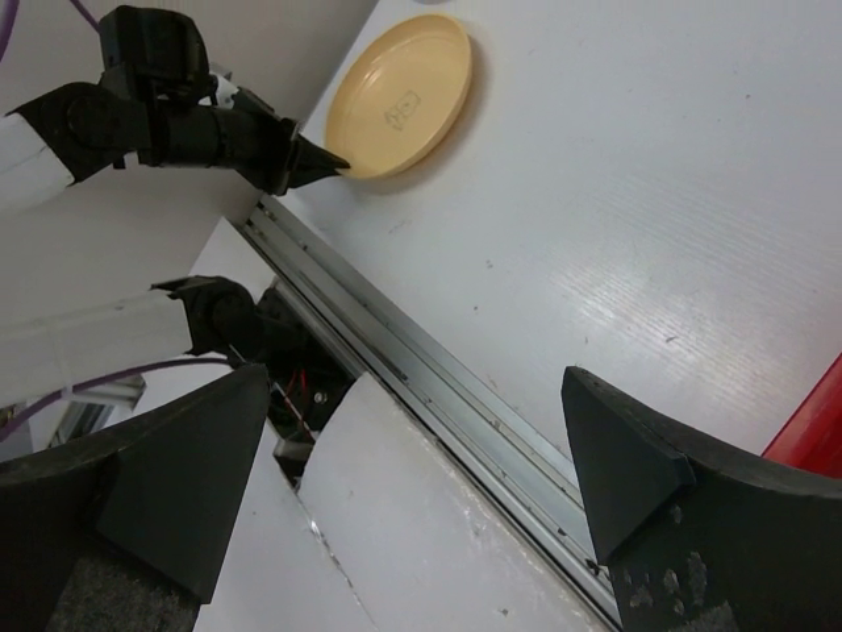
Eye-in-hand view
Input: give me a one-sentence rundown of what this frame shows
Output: A wrist camera view of a white work surface with a yellow plate on it, a second black-and-white robot arm reaching to the plate's rim, and black gripper fingers in the foreground.
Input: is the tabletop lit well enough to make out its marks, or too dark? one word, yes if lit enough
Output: Yes
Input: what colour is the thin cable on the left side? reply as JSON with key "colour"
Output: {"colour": "purple"}
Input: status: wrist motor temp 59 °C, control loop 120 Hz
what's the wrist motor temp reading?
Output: 59 °C
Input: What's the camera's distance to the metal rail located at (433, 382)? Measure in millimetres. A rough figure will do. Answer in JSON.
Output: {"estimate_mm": 455}
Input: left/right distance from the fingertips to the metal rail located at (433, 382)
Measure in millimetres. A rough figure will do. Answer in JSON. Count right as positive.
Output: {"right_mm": 5}
